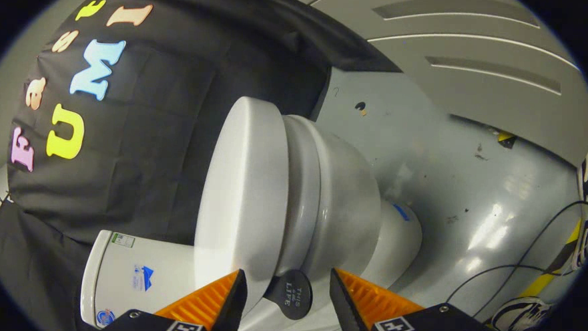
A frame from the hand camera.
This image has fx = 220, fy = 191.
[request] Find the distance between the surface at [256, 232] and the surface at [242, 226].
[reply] 1.0 cm
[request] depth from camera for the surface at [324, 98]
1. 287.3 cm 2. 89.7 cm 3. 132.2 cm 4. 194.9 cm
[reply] 2
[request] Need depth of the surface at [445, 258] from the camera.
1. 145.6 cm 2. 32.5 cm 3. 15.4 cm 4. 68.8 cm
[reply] 2
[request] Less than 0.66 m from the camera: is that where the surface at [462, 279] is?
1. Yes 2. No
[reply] 1
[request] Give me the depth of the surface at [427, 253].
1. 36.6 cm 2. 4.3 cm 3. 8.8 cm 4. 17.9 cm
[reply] 1
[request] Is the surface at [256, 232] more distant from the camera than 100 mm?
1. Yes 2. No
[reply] 1
